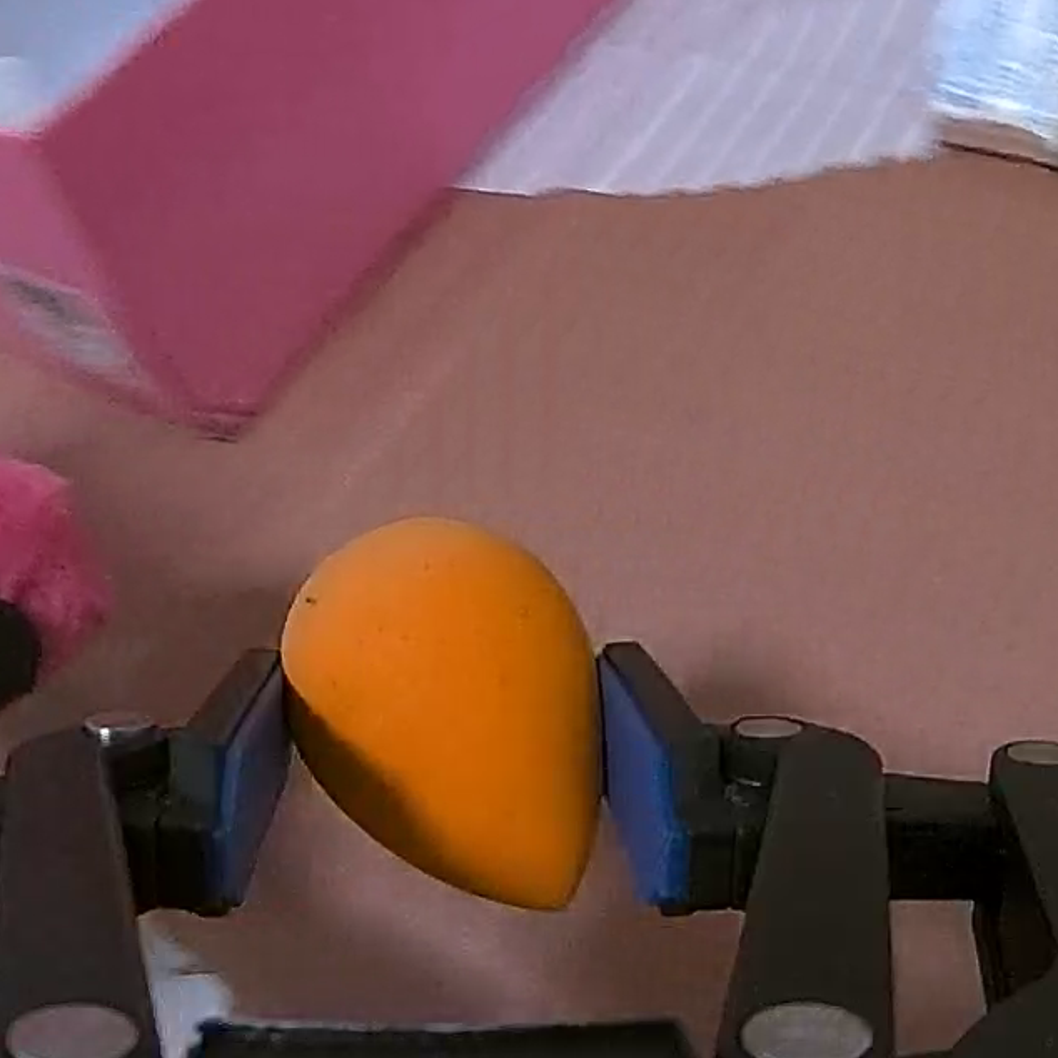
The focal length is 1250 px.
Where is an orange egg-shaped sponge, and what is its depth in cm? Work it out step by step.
Position in the image: (433, 653)
Opposite edges: (441, 519), (441, 878)
Apparent span = 878 - 519 = 359 px
Real span ≈ 4.1 cm
Distance = focal length * real span / apparent span = 1250 * 4.1 / 359 = 14.3 cm
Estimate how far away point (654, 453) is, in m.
0.291
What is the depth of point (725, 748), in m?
0.106
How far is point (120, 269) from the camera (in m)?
0.287
